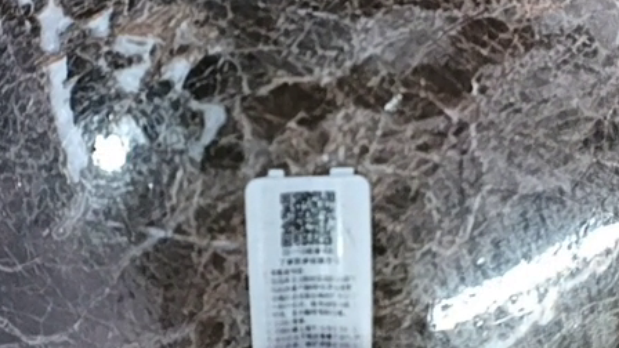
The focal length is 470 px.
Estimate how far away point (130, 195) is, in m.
0.093
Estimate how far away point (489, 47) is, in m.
0.089
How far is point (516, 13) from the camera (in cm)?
8.9
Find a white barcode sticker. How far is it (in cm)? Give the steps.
Pixel: (308, 223)
Opposite edges: (252, 313), (371, 310)
Size in pixels = sqrt((371 - 252)**2 + (313 - 310)**2) = 119 px
Physical size ~ 2.3 cm
Distance from the camera = focal length * physical size / size in pixels = 470 * 2.3 / 119 = 9.1 cm
